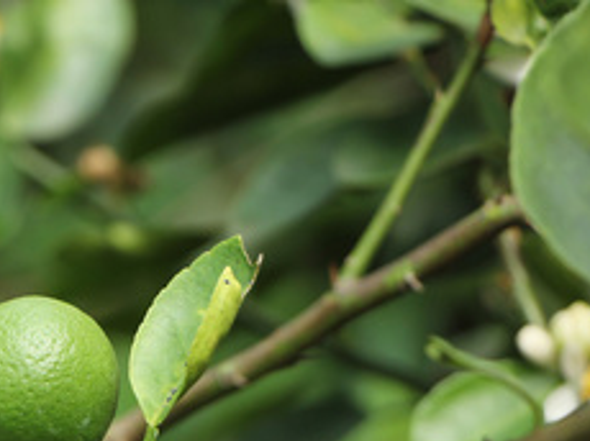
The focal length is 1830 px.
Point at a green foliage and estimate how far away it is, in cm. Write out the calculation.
Pixel: (188, 326)
Opposite edges: (142, 411), (239, 239)
Size in pixels = √((239 − 142)² + (411 − 239)²) = 197 px
Physical size ≈ 4.6 cm
Depth = focal length × physical size ÷ size in pixels = 1830 × 4.6 ÷ 197 = 42.7 cm
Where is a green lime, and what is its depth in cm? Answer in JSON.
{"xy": [32, 385], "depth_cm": 42.8}
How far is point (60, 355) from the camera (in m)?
0.435
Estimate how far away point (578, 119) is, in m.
0.416
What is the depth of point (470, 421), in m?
0.577
